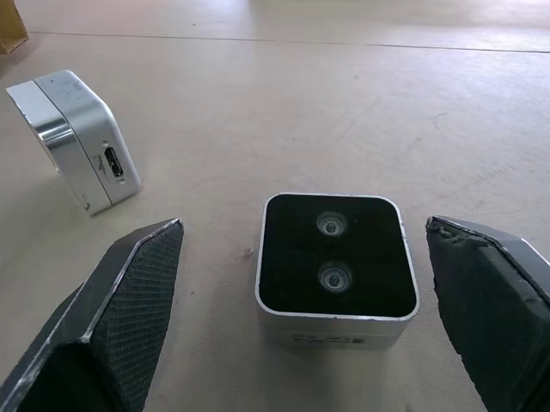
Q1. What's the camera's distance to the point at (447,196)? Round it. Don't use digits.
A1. Thirteen centimetres.

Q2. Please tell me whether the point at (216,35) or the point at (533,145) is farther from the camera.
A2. The point at (216,35).

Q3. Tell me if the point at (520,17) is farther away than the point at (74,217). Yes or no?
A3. Yes.

